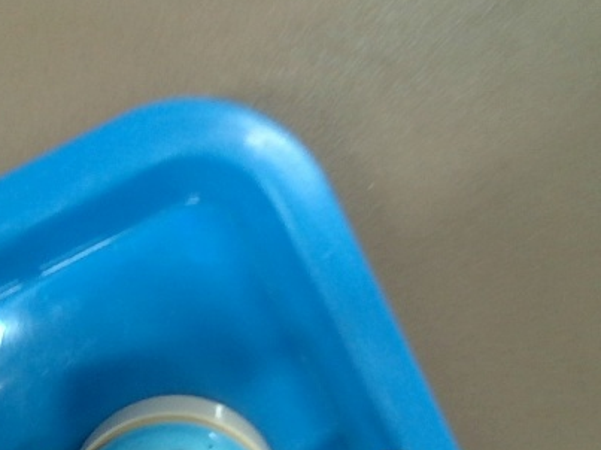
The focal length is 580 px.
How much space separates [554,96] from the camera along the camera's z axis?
0.183m

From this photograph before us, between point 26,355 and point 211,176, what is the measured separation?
0.076 metres

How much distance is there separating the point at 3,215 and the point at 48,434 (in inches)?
2.80

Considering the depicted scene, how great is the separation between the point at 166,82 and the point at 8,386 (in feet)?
0.325

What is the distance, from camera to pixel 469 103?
0.179 m

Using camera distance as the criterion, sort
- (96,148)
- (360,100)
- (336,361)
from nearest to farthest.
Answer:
(96,148), (336,361), (360,100)

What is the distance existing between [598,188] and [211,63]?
0.123m

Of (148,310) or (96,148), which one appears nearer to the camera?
(96,148)

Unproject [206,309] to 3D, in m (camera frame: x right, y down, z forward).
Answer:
(-0.027, 0.025, 0.165)

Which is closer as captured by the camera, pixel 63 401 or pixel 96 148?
pixel 96 148

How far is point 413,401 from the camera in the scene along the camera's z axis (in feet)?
0.466

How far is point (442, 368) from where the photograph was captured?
17.9 cm

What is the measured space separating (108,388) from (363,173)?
0.098 m

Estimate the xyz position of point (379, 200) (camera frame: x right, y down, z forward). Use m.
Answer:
(0.023, -0.007, 0.175)

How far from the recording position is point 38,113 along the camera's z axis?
16.0cm

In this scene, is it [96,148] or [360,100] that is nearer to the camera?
[96,148]

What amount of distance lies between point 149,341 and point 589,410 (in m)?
0.139

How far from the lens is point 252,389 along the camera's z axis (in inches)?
6.60

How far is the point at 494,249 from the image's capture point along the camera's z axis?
7.13 inches

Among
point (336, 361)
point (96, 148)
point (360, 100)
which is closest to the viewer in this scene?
point (96, 148)

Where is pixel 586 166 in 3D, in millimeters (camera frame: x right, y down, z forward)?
(87, -18, 185)

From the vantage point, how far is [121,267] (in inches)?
6.34

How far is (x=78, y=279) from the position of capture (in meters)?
0.159
